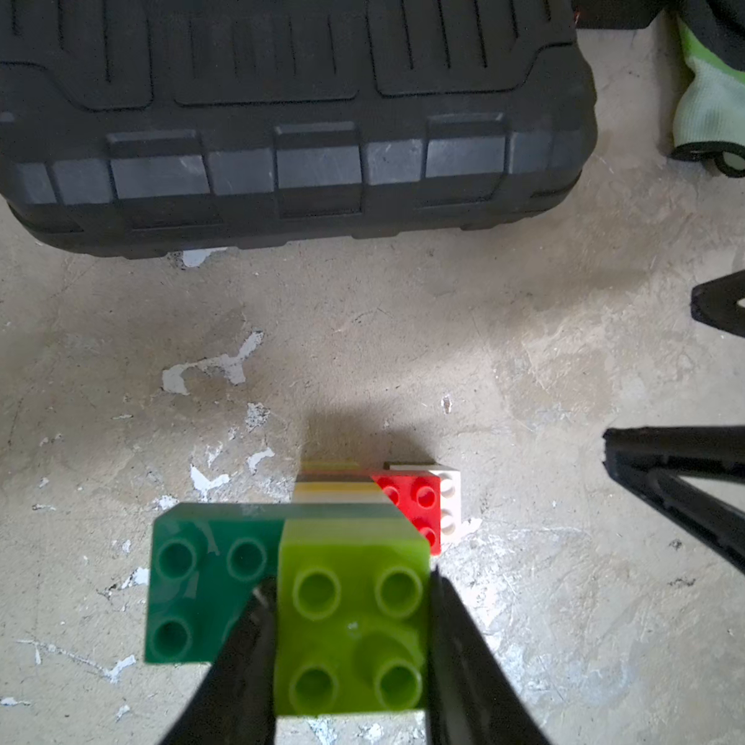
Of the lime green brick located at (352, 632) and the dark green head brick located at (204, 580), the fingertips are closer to the lime green brick.
